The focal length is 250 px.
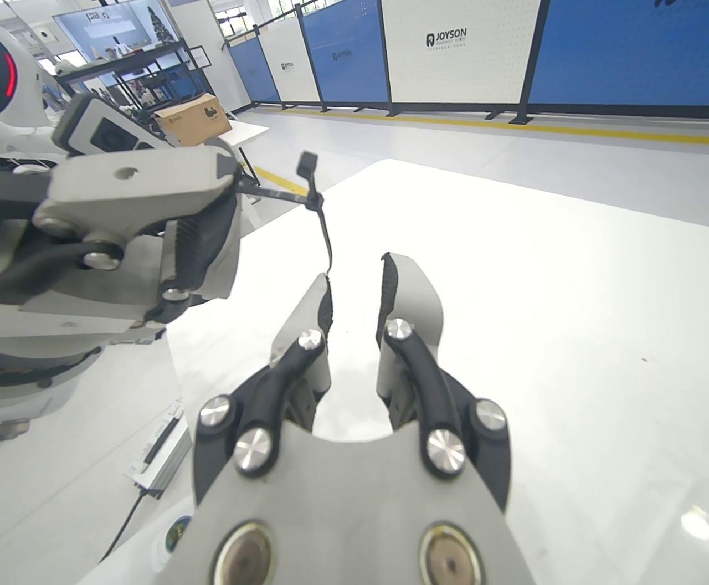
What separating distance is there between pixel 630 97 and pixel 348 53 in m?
2.605

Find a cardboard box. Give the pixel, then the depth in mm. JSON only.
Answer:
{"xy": [190, 120], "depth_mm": 1348}

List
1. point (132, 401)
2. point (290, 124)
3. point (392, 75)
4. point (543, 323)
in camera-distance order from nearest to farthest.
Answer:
1. point (543, 323)
2. point (132, 401)
3. point (392, 75)
4. point (290, 124)

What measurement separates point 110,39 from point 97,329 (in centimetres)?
483.0

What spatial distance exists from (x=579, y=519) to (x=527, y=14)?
8.382 feet

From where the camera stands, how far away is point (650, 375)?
0.212m

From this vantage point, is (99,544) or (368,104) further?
(368,104)

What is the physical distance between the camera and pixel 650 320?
0.782ft

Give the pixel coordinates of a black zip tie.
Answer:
(314, 201)

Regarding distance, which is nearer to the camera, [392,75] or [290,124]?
[392,75]

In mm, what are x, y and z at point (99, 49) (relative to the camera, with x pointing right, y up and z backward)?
(-3124, 2562, -2769)

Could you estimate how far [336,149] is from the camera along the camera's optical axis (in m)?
2.449

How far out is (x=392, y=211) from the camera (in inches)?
17.60

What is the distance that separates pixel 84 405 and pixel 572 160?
111.75 inches

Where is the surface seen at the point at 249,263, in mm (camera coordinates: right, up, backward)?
(-216, 17, -430)

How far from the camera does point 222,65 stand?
3786 mm

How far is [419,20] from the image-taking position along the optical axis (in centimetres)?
208.8

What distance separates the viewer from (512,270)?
1.022ft

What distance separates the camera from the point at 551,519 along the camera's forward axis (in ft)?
0.565
